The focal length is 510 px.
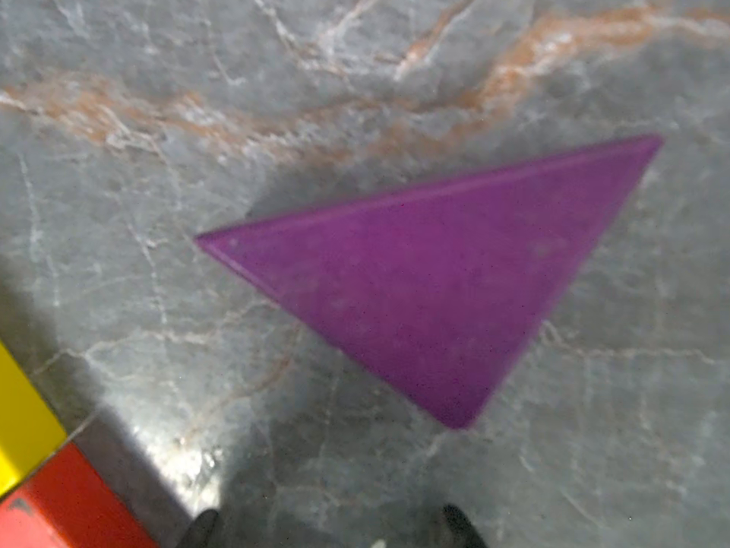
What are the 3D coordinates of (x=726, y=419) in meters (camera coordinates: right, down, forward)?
(0.064, 0.024, 0.098)

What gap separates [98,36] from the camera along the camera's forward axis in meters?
0.085

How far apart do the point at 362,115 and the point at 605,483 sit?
7.7 cm

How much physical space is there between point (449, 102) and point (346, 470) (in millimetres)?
66

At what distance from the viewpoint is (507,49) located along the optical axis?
0.284 ft

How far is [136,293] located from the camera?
9.3cm

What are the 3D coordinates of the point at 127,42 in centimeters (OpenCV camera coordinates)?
(-4.2, -3.8, 8.5)

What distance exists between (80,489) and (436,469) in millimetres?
67

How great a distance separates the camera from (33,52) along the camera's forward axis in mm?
85

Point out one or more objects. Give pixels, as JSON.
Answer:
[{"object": "purple triangle", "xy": [442, 278]}]

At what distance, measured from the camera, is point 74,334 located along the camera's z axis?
0.309 ft

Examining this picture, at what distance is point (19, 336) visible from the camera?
0.094 metres

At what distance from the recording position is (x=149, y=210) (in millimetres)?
90

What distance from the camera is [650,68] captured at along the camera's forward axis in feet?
0.287

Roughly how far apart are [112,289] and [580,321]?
8.6 centimetres
